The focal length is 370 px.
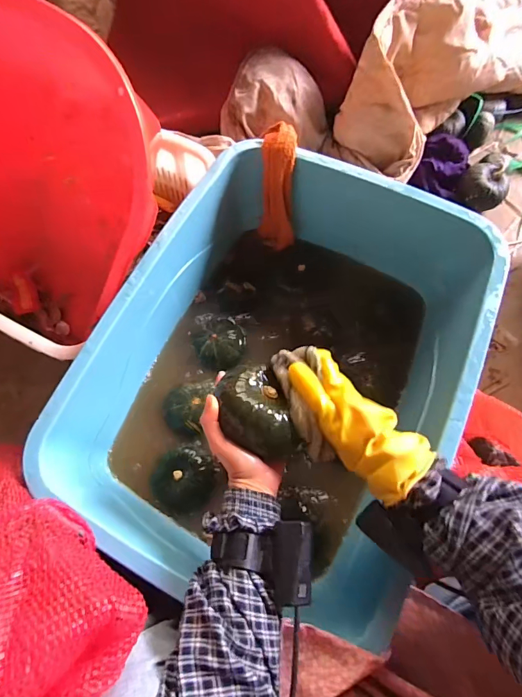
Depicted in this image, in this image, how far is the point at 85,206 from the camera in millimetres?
680

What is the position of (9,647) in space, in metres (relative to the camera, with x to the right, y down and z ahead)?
(-0.177, 0.210, 0.249)

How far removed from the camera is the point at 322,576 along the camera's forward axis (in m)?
0.513

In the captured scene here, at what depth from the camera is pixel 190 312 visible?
2.194 feet

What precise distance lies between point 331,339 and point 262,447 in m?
0.313

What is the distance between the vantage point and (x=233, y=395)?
0.412m

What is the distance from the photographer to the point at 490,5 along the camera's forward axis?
0.946 meters

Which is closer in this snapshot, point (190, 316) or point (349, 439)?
point (349, 439)

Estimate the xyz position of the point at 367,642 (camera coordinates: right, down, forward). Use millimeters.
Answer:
(103, 289, 375)

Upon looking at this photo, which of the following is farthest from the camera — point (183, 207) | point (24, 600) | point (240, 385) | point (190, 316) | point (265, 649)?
point (190, 316)

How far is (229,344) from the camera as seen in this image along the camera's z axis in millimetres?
646

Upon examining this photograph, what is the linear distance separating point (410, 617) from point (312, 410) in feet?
0.846

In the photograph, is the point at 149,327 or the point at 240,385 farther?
the point at 149,327

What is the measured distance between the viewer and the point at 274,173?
0.595 m

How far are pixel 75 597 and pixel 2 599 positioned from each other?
5.6cm

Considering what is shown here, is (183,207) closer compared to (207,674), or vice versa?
(207,674)

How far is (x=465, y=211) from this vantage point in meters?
0.559

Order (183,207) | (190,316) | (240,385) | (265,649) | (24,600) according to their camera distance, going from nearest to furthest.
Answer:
1. (24,600)
2. (265,649)
3. (240,385)
4. (183,207)
5. (190,316)

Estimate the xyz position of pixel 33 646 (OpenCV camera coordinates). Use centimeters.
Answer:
(-16.0, 20.9, 25.0)

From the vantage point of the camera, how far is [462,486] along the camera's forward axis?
1.177 feet

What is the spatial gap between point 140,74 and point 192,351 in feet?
2.561

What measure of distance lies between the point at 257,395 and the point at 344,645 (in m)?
0.248

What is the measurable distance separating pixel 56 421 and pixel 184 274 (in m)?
0.295
